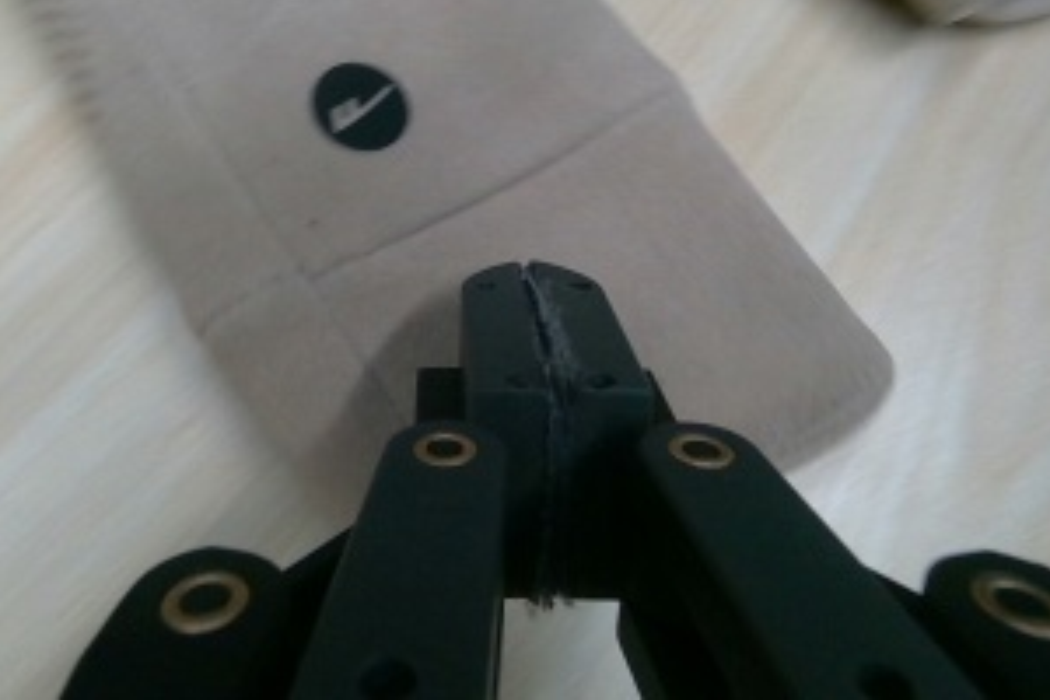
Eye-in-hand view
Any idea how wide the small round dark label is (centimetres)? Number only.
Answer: 1.5
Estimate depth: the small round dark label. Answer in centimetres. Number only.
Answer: 12.2
